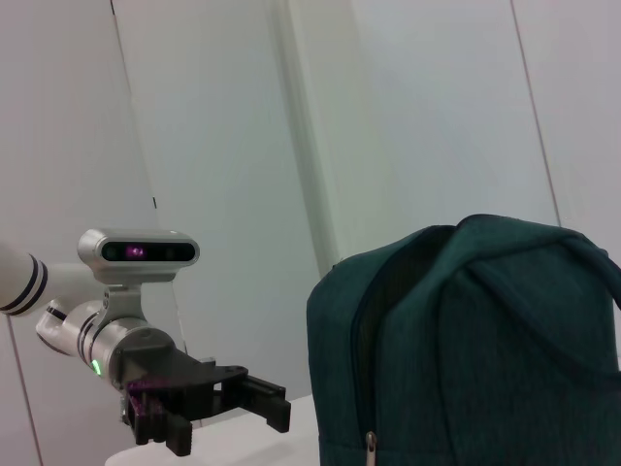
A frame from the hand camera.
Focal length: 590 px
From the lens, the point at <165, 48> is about 142.2 centimetres away.
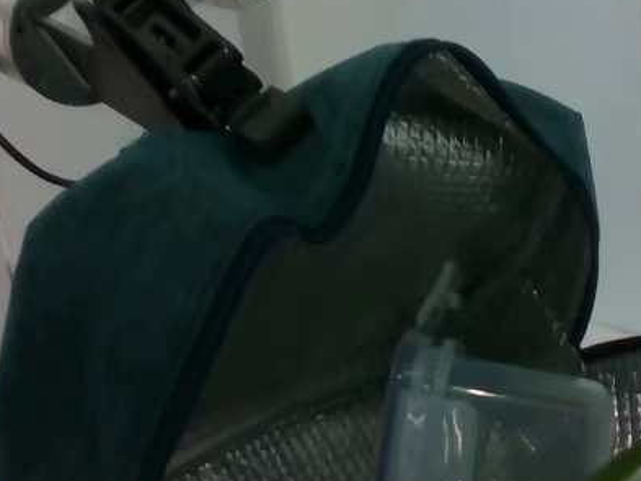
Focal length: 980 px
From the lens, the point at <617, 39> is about 61.7 centimetres away.
